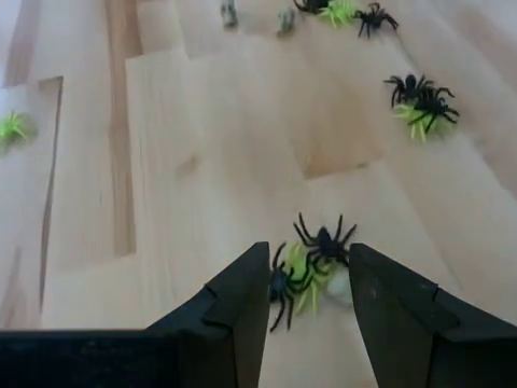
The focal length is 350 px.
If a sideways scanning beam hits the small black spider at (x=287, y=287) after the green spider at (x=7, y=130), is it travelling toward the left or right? Right
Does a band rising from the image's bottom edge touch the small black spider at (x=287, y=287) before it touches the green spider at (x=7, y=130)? Yes
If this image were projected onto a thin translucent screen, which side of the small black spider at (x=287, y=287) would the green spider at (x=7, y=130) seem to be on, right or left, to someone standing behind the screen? Right
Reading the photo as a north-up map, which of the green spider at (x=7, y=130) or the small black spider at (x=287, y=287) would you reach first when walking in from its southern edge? The small black spider
